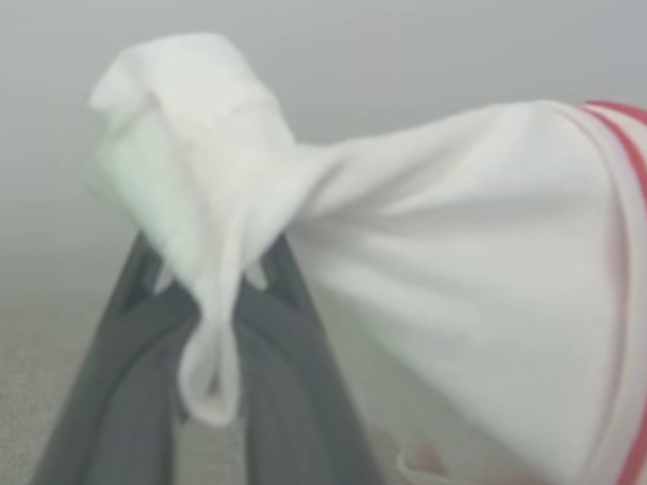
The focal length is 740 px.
**Question:** Tell me the distance from the viewpoint to the surface at column 62, row 326. [metres] Format: JSON
**Answer:** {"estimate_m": 0.442}

**Question:** Given the surface at column 50, row 32 and the surface at column 601, row 24, return the one closer to the camera. Format: JSON
**Answer:** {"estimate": "surface at column 50, row 32"}

**Question:** Q: distance between the surface at column 601, row 24 and the surface at column 312, row 81? [metres] Format: JSON
**Answer:** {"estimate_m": 0.237}

**Question:** how far away is the surface at column 379, row 111 from the camera in this shot
[metres] Format: JSON
**Answer:** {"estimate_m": 0.593}

**Question:** Please report the distance between the lens and the surface at column 312, row 81. [metres] Format: JSON
**Answer:** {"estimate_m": 0.566}

**Question:** camera to the surface at column 294, row 60 distance pls
[metres] Format: JSON
**Answer:** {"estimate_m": 0.551}

**Question:** Let me check the distance from the surface at column 379, row 111 to the surface at column 50, row 32. [metres] Format: JSON
**Answer:** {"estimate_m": 0.263}

